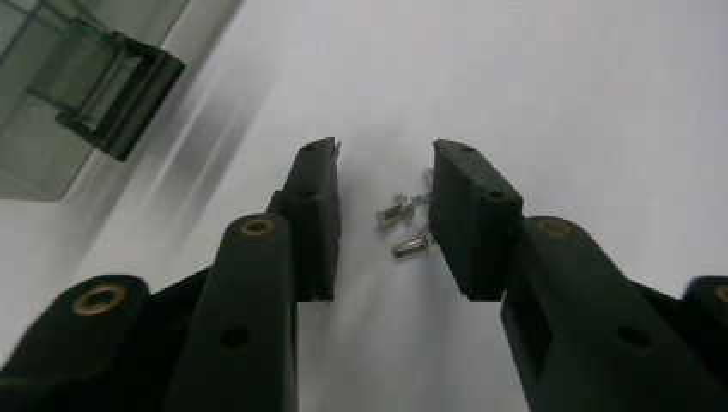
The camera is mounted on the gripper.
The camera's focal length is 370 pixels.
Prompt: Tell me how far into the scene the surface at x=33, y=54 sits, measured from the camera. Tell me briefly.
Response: Maybe 7.8 cm.

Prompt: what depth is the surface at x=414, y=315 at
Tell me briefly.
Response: Maybe 11.9 cm.

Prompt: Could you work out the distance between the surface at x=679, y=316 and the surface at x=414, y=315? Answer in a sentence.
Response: My estimate is 6.9 cm.

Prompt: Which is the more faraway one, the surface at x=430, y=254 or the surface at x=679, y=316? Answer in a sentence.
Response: The surface at x=430, y=254 is further away.

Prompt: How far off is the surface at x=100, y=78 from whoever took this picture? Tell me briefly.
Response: Depth: 8.8 cm.

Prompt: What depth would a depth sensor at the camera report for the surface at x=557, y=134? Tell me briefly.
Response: About 12.7 cm.

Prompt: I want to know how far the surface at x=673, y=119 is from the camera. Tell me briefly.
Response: 13.2 cm, roughly.

